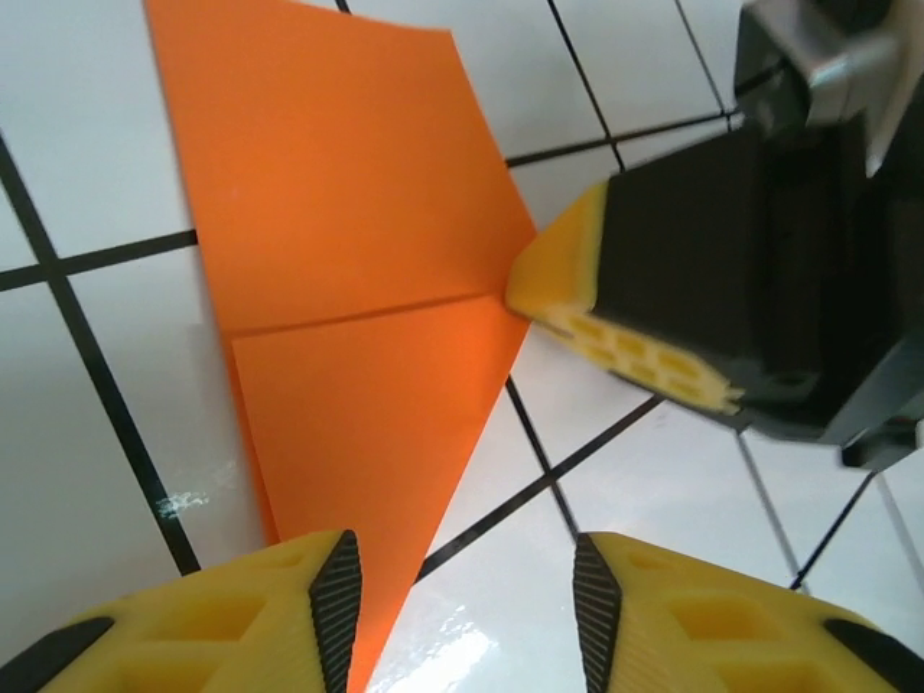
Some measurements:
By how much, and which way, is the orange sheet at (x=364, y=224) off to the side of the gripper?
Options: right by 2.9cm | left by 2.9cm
left by 2.9cm
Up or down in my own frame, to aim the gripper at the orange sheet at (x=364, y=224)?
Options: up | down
up
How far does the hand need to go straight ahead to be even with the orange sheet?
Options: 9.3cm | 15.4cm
9.3cm
